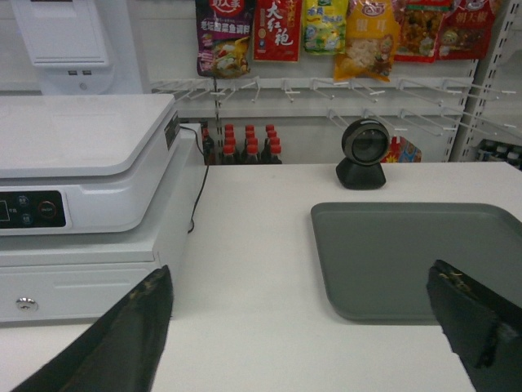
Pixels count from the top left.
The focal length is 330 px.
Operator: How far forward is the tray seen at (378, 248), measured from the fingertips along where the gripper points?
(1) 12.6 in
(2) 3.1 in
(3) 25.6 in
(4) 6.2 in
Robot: 1
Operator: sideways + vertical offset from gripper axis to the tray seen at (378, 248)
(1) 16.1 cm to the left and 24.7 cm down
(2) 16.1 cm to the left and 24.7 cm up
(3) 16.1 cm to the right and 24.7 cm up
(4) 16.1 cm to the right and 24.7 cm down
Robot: 4
